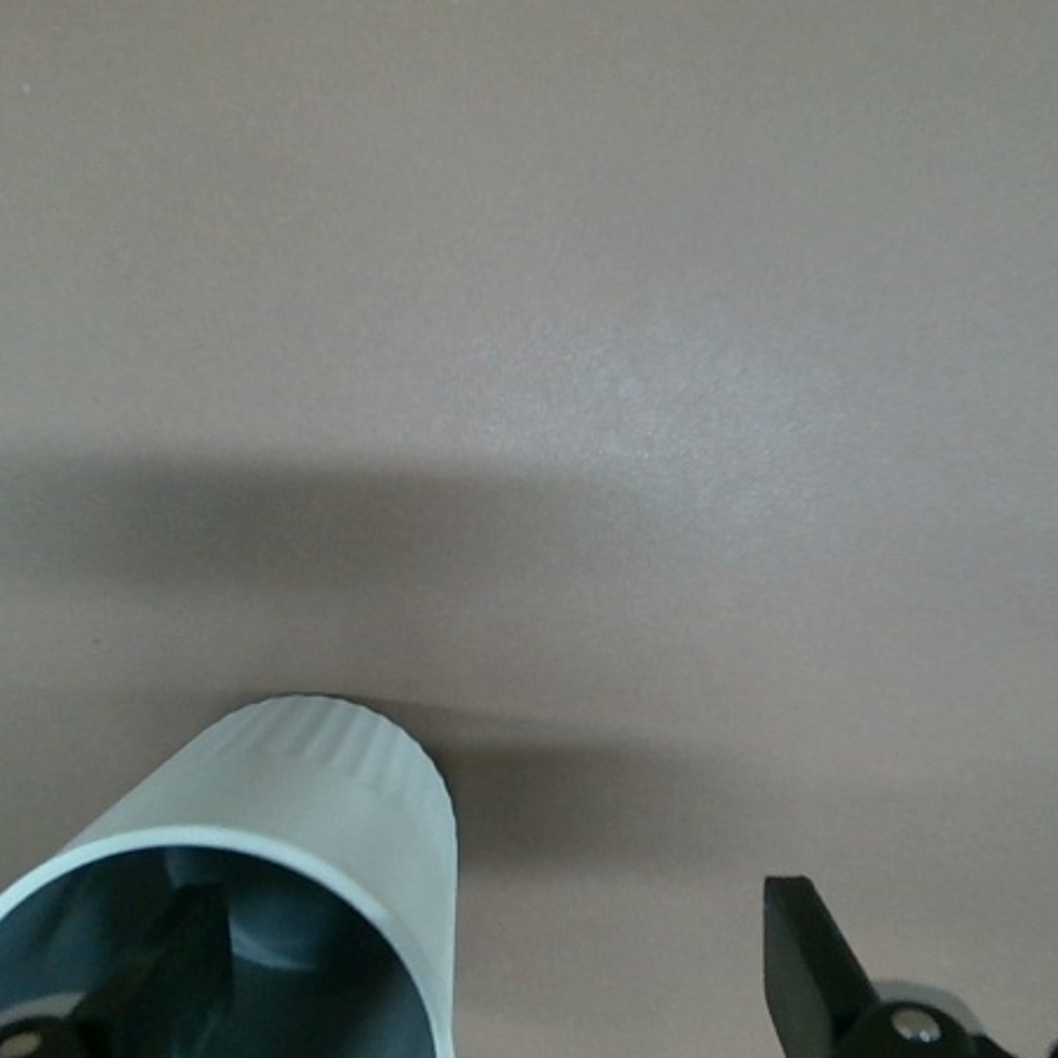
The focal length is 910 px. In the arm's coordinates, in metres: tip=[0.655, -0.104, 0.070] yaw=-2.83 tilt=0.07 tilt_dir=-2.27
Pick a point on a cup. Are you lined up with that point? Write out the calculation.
Cup: pixel (355, 810)
Where the gripper would land: (497, 778)
Gap right in the picture ≈ -0.027 m
Gap up in the picture ≈ 0.014 m (as if seen from straight overhead; perspective puts the point's pixel below the landing spot)
Picture right, in the arm's axes = (cos(yaw), sin(yaw)) = (cos(-2.83), sin(-2.83)) = (-0.952, -0.307)
Picture up, in the arm's axes = (-sin(yaw), cos(yaw)) = (0.307, -0.952)
Move = gap right × picture right + gap up × picture up = -0.027 × (-0.952, -0.307) + 0.014 × (0.307, -0.952) = (0.030, -0.005) m
Target = tip + move = (0.655, -0.104) + (0.030, -0.005) = (0.685, -0.109) m
Length of the move = √(0.030² + (-0.005)²) = 0.030 m
Lined up (within 0.02 m)? 0.030 ≥ 0.02, so no
